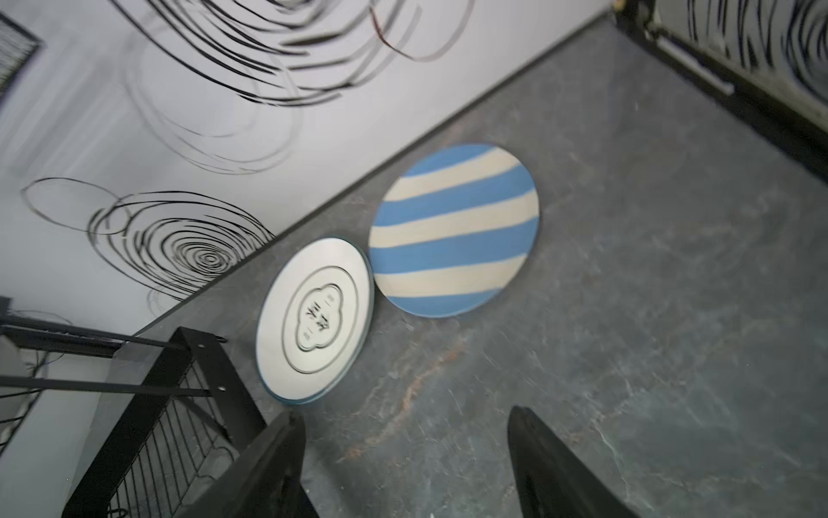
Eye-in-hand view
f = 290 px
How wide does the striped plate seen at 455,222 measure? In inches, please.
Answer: Around 7.8in
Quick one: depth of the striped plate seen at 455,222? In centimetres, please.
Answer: Around 32.7cm
